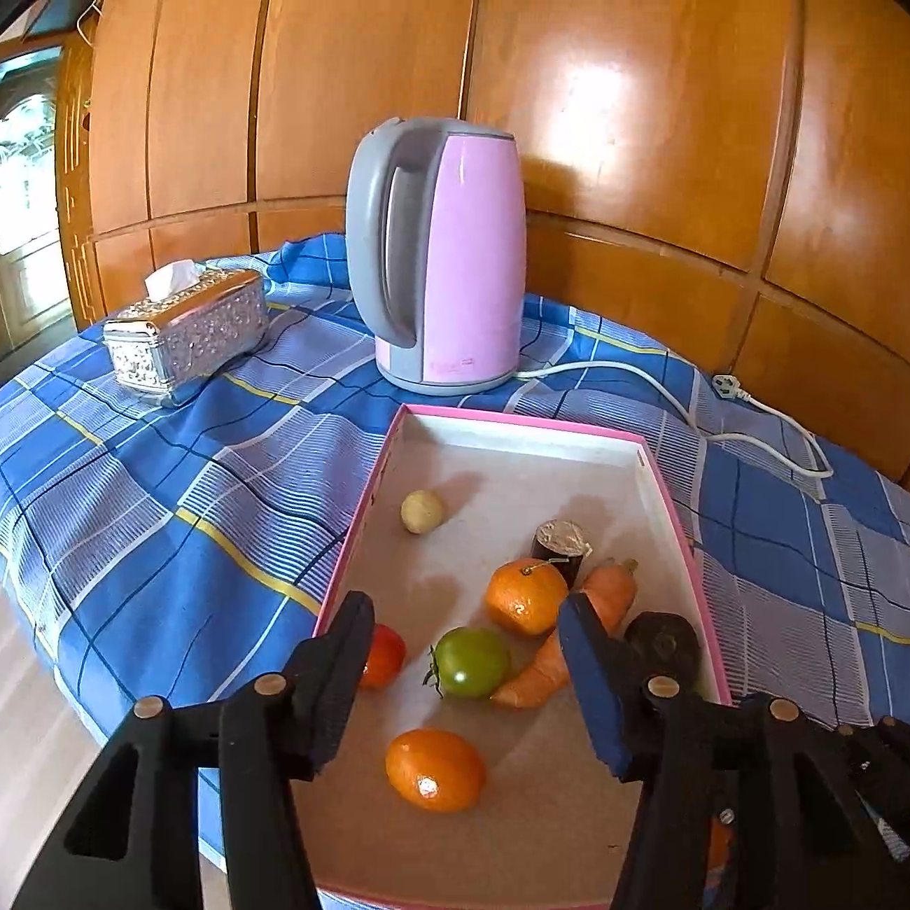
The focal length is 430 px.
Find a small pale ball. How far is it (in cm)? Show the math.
Pixel: (423, 511)
Endpoints: (400, 520), (444, 502)
Span in pixels = √((444 - 400)² + (520 - 502)²) = 48 px
Real span ≈ 2.8 cm
Distance = focal length · real span / span in pixels = 430 · 2.8 / 48 = 25.1 cm
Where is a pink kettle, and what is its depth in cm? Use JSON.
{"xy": [446, 260], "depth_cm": 30.2}
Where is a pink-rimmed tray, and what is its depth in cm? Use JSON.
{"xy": [517, 421], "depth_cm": 31.3}
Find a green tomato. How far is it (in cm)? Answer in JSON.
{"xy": [472, 661], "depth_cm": 17.0}
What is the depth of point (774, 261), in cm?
36.1
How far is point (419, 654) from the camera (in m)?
0.198
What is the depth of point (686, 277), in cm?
42.6
